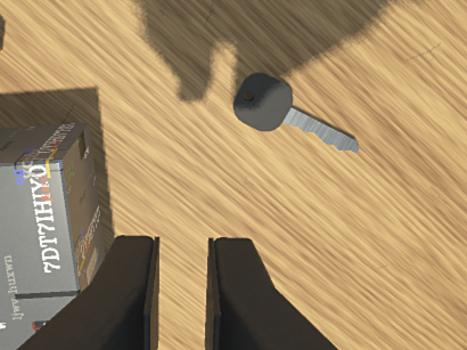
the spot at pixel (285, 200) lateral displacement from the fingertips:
right: 3.7 centimeters
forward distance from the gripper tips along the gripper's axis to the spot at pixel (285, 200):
9.2 centimeters
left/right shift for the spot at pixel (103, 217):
left: 3.1 centimeters
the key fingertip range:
9.6 centimeters
